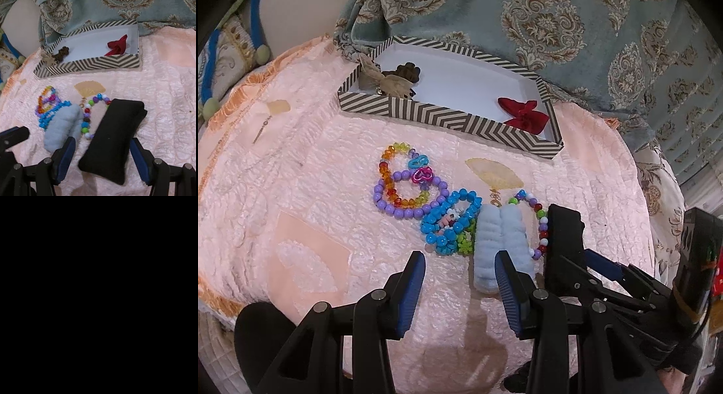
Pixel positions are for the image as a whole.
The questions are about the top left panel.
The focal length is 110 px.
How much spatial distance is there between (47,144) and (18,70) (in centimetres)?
61.8

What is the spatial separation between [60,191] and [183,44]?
17.33 inches

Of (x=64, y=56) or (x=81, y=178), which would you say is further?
(x=64, y=56)

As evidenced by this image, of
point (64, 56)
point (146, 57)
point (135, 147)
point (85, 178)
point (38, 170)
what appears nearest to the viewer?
point (38, 170)

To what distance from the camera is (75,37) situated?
1.347 ft

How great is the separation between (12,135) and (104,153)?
0.370ft

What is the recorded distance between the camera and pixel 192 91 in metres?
0.136

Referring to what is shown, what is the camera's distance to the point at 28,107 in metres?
0.261

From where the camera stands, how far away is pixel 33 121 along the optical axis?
221mm

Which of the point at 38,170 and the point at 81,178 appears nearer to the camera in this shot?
the point at 38,170

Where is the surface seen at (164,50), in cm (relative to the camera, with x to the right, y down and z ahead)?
(16.4, -12.6, 22.1)

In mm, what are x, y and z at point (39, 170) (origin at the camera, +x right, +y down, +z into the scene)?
(-43, 50, 57)

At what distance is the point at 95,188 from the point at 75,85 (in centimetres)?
20.2

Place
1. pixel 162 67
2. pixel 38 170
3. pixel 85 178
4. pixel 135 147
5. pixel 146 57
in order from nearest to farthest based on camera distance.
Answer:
pixel 38 170
pixel 135 147
pixel 85 178
pixel 162 67
pixel 146 57

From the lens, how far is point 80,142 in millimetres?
153

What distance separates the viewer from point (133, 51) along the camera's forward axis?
9.60 inches

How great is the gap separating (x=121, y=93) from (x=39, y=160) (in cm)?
19.4

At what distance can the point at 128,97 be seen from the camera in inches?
6.96

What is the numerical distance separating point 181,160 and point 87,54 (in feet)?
1.070

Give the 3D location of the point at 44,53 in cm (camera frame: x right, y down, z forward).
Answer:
(-19.6, -16.6, 34.4)

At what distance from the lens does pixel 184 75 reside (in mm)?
160

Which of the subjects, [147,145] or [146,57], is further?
[146,57]

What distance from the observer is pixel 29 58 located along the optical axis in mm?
570
